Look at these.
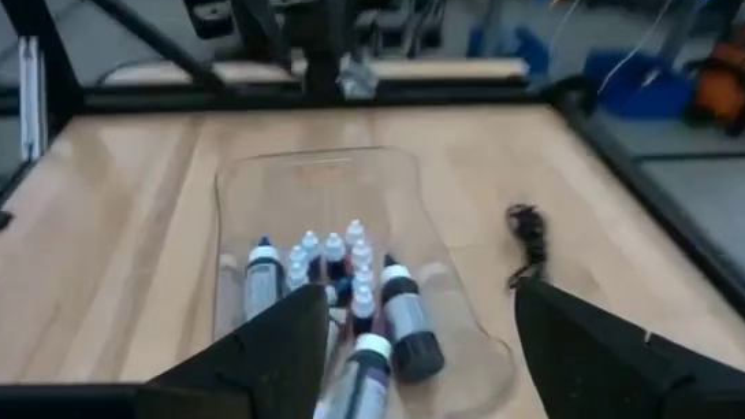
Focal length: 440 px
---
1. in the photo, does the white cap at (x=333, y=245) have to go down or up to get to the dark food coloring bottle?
Down
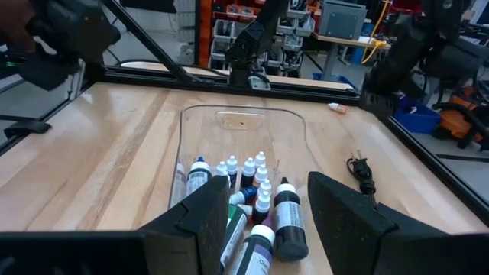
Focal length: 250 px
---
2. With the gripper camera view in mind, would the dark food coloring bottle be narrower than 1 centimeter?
No
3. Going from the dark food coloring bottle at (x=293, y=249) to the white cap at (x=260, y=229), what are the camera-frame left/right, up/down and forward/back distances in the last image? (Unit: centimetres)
3.2 centimeters left, 1.6 centimeters up and 1.1 centimeters forward
